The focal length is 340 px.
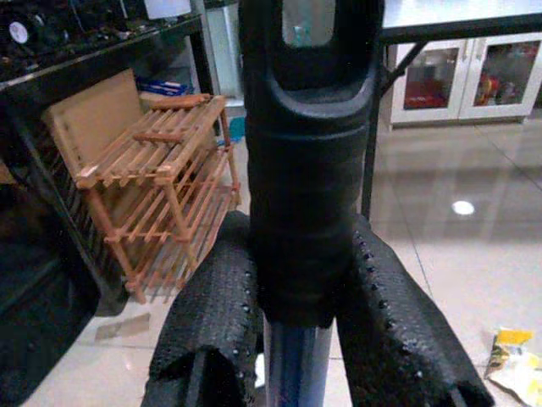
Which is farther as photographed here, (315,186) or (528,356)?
(528,356)

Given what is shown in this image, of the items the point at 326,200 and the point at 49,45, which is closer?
the point at 326,200

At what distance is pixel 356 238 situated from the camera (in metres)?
0.083

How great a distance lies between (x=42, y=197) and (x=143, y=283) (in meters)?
0.423

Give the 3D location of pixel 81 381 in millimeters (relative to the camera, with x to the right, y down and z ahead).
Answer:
(-491, 479, 883)

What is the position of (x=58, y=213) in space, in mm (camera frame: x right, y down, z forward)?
(-536, 40, 863)

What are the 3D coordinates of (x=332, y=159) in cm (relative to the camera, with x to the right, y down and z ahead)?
(1.1, -0.7, 6.1)

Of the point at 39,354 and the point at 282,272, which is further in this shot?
the point at 39,354

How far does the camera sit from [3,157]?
31.49 inches

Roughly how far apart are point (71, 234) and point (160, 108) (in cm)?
55.3

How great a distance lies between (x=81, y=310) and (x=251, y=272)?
113.5 centimetres

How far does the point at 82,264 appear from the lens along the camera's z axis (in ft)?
3.098

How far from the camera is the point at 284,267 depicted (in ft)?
0.238

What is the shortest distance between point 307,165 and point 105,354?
1.086 meters

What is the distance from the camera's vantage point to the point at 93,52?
0.994 m

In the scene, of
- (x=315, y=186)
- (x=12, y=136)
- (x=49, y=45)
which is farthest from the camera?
(x=49, y=45)

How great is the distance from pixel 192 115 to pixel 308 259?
1.153m

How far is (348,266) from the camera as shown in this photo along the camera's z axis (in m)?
0.077

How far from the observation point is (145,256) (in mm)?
1137

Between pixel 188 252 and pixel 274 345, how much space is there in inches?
34.40

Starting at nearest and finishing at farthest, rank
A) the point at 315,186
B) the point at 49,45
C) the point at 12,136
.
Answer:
1. the point at 315,186
2. the point at 12,136
3. the point at 49,45

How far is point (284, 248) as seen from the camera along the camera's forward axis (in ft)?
0.228

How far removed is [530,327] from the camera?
2.839 feet
